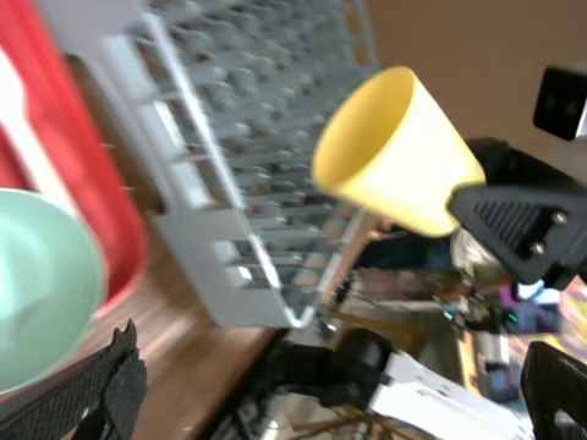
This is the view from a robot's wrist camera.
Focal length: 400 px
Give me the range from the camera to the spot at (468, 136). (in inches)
31.5 in
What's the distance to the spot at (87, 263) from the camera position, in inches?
11.5 in
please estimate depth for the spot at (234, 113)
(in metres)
0.482 m
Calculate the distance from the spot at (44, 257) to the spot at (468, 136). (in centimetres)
76.7 cm
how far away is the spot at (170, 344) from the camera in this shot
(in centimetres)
40.3 cm
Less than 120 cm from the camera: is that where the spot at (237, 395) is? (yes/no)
yes
